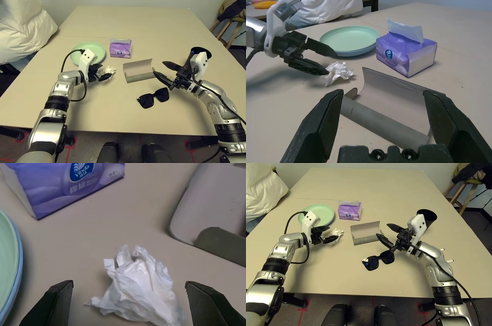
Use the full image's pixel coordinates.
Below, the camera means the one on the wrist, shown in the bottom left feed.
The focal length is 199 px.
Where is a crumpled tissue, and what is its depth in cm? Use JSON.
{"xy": [138, 287], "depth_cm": 12.3}
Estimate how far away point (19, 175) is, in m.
0.162
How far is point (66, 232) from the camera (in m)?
0.194
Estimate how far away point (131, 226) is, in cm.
19.5
